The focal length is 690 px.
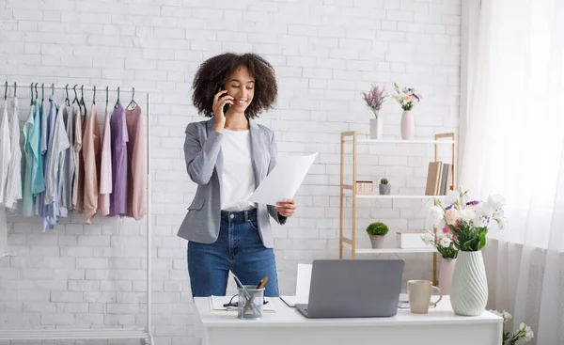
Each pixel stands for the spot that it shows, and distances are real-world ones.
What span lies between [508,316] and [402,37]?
7.04ft

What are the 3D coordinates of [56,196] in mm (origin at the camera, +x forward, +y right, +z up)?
(4297, -1407, -153)

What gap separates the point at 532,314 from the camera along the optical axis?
4.08m

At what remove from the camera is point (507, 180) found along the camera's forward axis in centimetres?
443

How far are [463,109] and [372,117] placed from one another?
0.69 meters

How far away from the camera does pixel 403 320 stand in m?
2.29

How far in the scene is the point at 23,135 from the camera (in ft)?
14.7

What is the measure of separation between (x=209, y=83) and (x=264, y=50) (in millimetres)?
1812

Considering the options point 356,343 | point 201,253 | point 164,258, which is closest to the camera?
point 356,343

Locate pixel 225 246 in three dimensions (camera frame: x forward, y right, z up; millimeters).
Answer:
(2953, -244, -319)

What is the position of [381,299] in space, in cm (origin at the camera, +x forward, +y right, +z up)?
(230, 33, -42)

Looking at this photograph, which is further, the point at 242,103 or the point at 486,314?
the point at 242,103

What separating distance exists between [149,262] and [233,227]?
1704mm

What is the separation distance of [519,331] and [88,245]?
110 inches

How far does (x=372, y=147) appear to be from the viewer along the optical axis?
503 cm

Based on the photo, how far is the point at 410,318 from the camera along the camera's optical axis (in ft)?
7.63

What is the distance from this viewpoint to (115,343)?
15.4 feet

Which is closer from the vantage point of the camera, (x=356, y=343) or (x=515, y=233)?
(x=356, y=343)

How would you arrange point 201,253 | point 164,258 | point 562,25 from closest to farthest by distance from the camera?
1. point 201,253
2. point 562,25
3. point 164,258

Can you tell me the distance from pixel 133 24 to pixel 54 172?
3.80 ft

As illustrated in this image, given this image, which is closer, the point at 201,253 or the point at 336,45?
the point at 201,253

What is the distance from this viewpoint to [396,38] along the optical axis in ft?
16.6

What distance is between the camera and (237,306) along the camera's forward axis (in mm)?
2406
